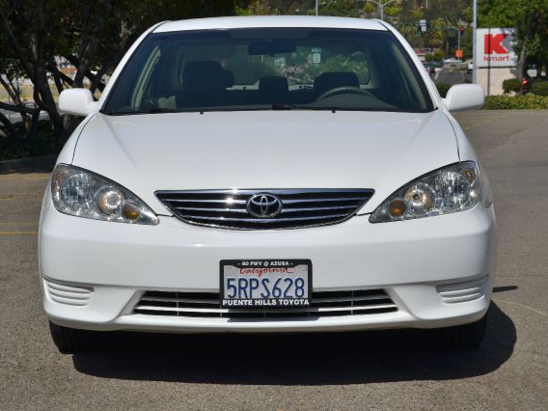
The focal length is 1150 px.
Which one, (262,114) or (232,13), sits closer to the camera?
(262,114)

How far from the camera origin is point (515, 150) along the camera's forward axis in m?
18.6

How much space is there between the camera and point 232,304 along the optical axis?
14.9 feet

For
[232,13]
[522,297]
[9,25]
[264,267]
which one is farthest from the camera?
[232,13]

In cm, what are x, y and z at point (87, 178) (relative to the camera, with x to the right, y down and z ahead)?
(-78, -11, 482)

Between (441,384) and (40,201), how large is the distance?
8.12 metres

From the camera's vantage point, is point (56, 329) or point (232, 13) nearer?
point (56, 329)

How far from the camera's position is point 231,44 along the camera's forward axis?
20.7ft

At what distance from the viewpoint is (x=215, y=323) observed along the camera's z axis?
4.59 m

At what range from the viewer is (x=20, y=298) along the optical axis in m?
6.74

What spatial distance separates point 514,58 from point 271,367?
46639 mm

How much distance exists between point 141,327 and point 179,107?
1517 mm

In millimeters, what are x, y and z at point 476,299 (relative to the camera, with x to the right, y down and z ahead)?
(846, 394, 4823)

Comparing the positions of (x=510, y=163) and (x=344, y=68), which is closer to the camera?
(x=344, y=68)

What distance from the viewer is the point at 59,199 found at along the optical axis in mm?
4862

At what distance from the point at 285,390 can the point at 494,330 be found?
1.51m

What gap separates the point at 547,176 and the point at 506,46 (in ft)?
115

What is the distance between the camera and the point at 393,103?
230 inches

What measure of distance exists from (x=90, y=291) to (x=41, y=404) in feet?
1.60

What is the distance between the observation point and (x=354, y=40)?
20.8 feet

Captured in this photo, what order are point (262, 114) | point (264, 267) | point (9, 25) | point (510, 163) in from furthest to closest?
point (9, 25) > point (510, 163) > point (262, 114) > point (264, 267)

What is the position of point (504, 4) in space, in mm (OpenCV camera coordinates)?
(10489, -9170, 52493)

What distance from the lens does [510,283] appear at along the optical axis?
7.10 meters
